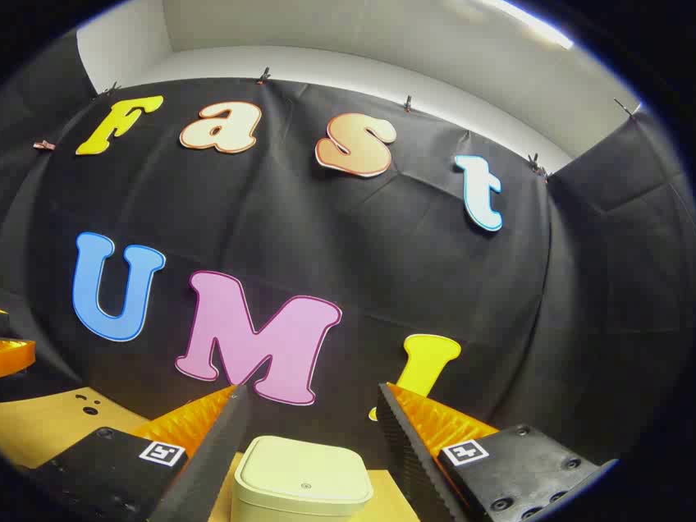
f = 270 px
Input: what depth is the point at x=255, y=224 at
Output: 22.1 in
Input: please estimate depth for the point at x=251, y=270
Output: 21.5 in
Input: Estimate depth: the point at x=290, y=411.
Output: 20.9 in
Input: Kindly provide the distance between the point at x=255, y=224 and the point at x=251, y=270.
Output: 4.7 in
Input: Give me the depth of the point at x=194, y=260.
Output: 20.7 in
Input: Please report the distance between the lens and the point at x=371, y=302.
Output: 22.7 in
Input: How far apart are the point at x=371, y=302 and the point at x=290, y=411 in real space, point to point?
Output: 14.3 in
